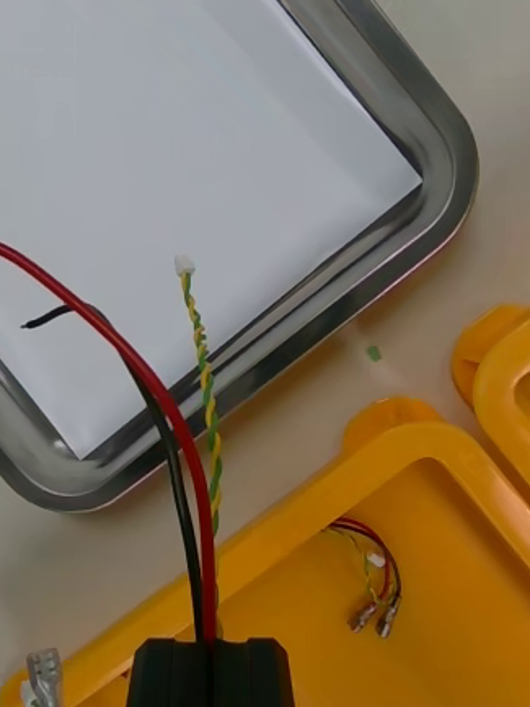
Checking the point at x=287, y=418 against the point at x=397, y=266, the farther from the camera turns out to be the point at x=287, y=418.
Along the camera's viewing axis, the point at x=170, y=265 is 302 millimetres out.
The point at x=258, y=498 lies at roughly 327 millimetres from the camera.
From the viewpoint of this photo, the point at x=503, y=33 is 281 millimetres away.
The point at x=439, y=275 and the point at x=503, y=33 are 106 millimetres apart.
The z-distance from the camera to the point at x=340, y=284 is 279 millimetres.
